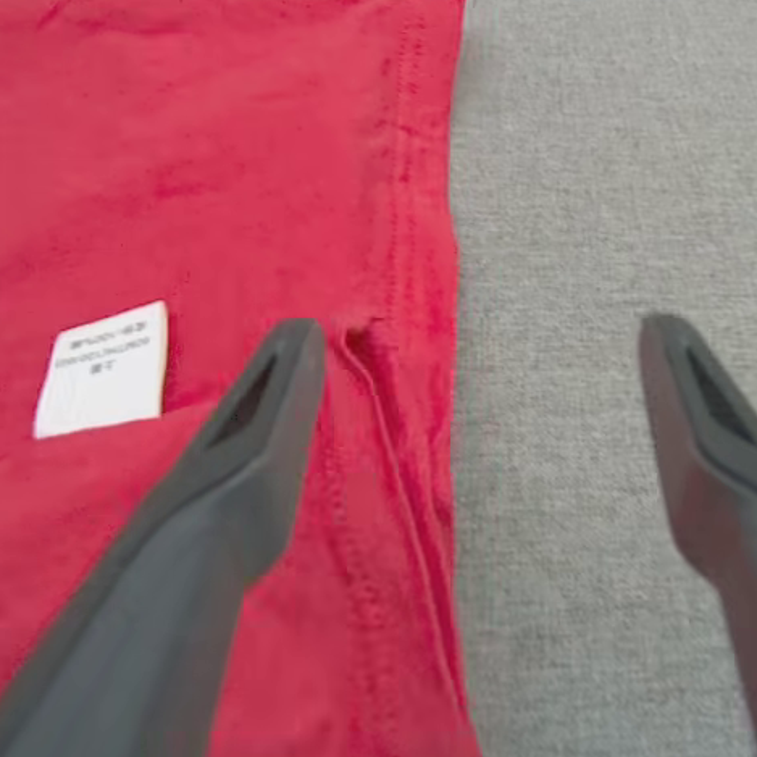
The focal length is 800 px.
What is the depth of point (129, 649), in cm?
6.3
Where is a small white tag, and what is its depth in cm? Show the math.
Pixel: (102, 386)
Edge pixels: (45, 380), (164, 358)
Size in the image = √((164 − 45)² + (380 − 358)²) = 121 px
True size ≈ 2.8 cm
Distance from the camera = focal length × true size / size in the image = 800 × 2.8 / 121 = 18.5 cm
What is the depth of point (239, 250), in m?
0.20
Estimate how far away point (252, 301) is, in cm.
18.7
